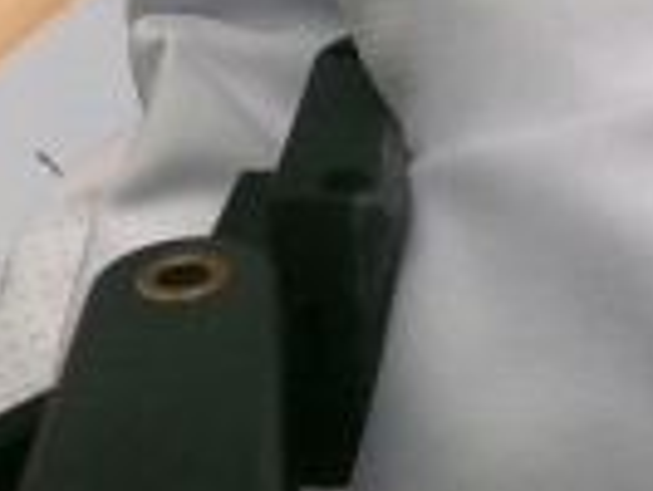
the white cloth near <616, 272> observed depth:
0.08m
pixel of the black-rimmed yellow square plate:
not in view
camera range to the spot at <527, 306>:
0.08m
